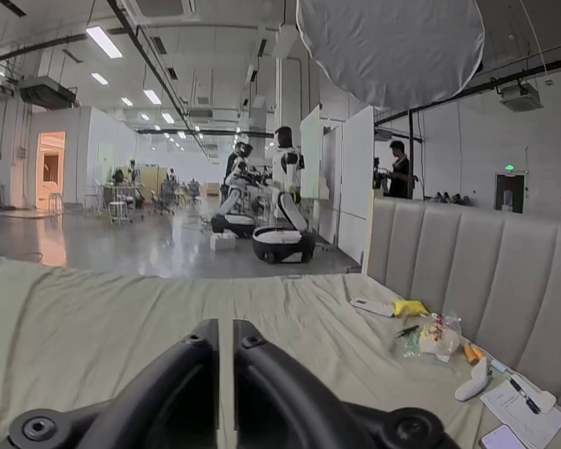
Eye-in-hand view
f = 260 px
Depth to the point at [180, 308], please. Answer in meters. Digits only. 0.7
Please identify which of the point at [271, 239] and the point at [190, 189] is nearest the camera. point at [271, 239]
Depth to the point at [289, 99], please. Answer in meters. Digits only. 5.7
what depth is the point at [288, 234] at
Answer in meters. Digits only. 2.9
For this image, determine the depth of the point at [169, 58]. Answer in meters. Digits only. 5.9
From the camera's point of view, is the point at [149, 263] more than 5 m away? No.
